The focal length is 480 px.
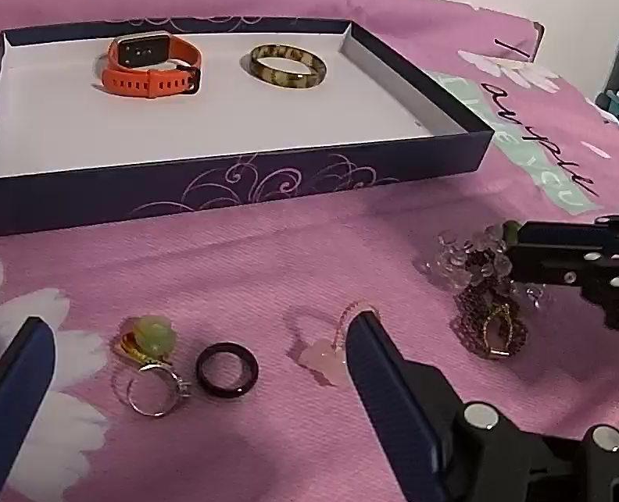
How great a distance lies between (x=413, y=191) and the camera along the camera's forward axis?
0.28 metres

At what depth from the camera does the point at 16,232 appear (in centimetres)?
18.2

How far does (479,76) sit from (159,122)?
1.155ft

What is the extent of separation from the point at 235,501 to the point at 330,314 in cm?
8.8

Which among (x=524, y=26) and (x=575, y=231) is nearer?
(x=575, y=231)

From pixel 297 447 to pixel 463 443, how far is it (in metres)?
0.09

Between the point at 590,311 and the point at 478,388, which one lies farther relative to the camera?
the point at 590,311

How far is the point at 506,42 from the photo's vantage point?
1.982ft

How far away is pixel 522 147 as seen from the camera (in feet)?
1.19

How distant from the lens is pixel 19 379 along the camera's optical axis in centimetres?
8.3

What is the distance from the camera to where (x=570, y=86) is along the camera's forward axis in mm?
542

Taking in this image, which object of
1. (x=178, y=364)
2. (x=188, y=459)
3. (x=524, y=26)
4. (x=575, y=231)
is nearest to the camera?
(x=188, y=459)

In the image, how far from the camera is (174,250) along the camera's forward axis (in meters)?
0.20

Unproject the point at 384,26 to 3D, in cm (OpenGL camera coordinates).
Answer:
(9.4, 24.7, -49.9)

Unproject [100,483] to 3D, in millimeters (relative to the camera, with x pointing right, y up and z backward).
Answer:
(-59, -74, -125)

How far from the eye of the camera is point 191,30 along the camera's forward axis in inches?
13.22

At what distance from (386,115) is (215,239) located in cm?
18.7

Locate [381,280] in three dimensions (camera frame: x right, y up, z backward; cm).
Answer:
(3.3, -1.4, -22.0)

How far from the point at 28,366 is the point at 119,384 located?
0.222ft

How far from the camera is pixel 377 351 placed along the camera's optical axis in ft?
0.34

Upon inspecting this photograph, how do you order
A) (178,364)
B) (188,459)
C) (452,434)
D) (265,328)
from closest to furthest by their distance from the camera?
(452,434) < (188,459) < (178,364) < (265,328)

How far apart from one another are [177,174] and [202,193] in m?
0.02

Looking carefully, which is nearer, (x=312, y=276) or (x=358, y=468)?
(x=358, y=468)
